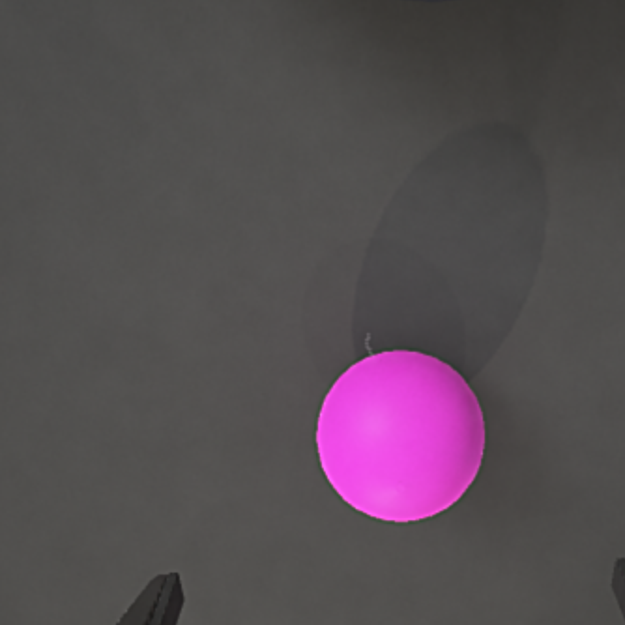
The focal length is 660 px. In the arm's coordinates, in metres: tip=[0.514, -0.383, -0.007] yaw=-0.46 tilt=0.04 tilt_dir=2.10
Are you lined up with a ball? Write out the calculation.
Ball: pixel (401, 435)
Spot straight below the gripper: (400, 458)
Error right in the image ≈ 0.001 m
Error up in the image ≈ 0.005 m
Image right, in the arm's axes = (cos(yaw), sin(yaw)) = (cos(-0.46), sin(-0.46)) = (0.896, -0.444)
Image up, in the arm's axes = (-sin(yaw), cos(yaw)) = (0.444, 0.896)
Move = error right × image right + error up × image up = 0.001 × (0.896, -0.444) + 0.005 × (0.444, 0.896) = (0.003, 0.004) m
Target = tip + move = (0.514, -0.383) + (0.003, 0.004) = (0.517, -0.379) m
Distance to move = √(0.003² + 0.004²) = 0.005 m
Lined up (within 0.02 m)? 0.005 < 0.02, so yes
